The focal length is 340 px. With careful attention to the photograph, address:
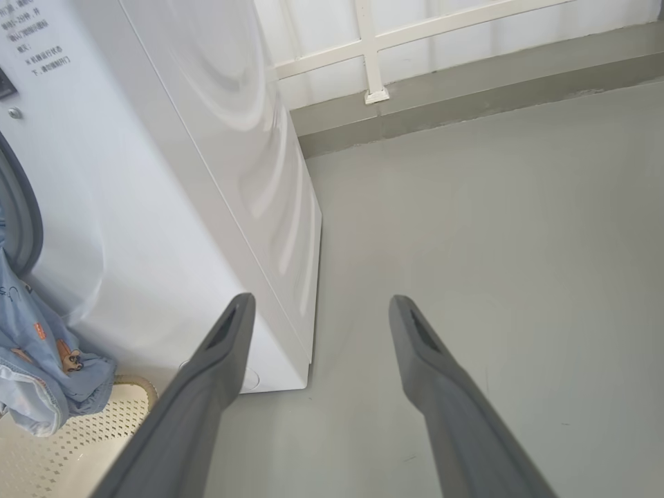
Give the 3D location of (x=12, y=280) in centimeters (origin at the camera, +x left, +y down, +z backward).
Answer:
(30.6, 3.0, -29.6)

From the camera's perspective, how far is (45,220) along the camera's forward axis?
273mm

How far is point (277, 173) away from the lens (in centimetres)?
45.7

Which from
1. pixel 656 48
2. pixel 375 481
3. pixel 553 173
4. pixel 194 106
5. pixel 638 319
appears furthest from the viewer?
pixel 656 48

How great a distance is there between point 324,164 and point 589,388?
0.704 metres

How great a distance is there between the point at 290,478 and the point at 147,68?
1.371ft

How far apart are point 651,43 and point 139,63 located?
1.109m

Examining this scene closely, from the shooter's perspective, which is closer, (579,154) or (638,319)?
(638,319)

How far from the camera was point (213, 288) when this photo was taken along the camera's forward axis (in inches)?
11.82

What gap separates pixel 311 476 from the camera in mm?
370

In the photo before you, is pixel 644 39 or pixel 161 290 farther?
pixel 644 39

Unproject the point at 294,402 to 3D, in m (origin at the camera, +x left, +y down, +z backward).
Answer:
(0.048, 0.201, -0.437)

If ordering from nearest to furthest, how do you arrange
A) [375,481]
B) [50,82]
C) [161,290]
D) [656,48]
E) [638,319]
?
1. [50,82]
2. [161,290]
3. [375,481]
4. [638,319]
5. [656,48]

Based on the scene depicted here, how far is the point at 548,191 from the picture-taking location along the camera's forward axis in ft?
1.975

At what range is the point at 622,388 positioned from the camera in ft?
1.169

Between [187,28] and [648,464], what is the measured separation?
560 mm

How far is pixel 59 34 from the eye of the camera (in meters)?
0.167

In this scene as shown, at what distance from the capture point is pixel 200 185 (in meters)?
0.259

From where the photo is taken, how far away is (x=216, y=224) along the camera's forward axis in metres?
0.273

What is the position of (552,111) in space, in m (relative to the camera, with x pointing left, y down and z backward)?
(-0.506, -0.316, -0.786)

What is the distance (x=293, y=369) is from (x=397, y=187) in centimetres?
46.8

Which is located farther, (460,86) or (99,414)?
(460,86)

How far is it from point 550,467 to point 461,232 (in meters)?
0.351
